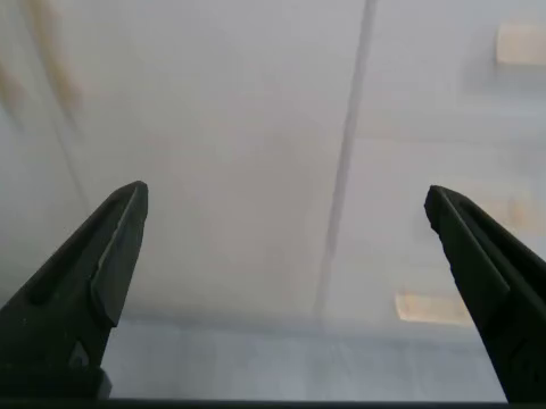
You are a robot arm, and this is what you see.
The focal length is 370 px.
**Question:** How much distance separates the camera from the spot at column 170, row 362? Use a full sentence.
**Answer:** The depth of the spot at column 170, row 362 is 726 mm.

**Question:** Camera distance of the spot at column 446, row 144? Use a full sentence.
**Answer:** Measured from the camera, the spot at column 446, row 144 is 507 mm away.

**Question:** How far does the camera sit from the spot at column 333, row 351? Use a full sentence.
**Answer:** Along the camera's viewing axis, the spot at column 333, row 351 is 753 mm out.

